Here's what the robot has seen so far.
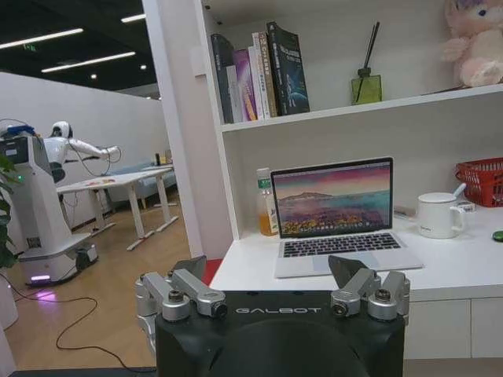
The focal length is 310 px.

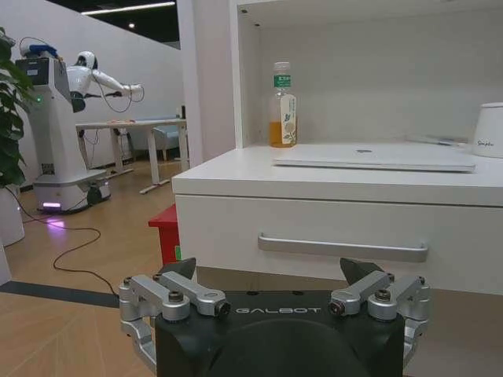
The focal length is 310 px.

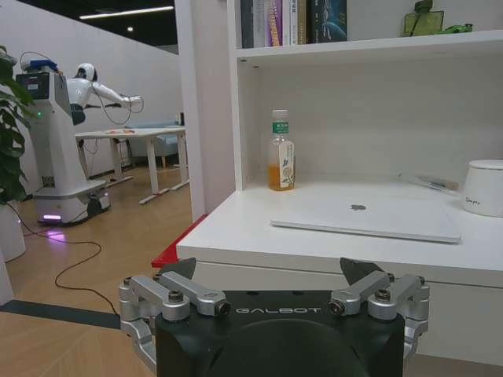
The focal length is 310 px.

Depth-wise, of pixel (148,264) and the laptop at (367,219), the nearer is the laptop at (367,219).
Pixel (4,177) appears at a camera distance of 184.6 centimeters.
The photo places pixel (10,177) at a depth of 187.0 centimeters.
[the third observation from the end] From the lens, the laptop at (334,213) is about 75.9 centimeters away.
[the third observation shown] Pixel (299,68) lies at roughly 85.7 centimeters from the camera.
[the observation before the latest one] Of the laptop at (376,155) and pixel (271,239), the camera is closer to pixel (271,239).
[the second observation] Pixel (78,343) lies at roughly 108.6 centimeters from the camera.
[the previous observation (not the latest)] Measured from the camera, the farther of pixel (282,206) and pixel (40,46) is pixel (40,46).
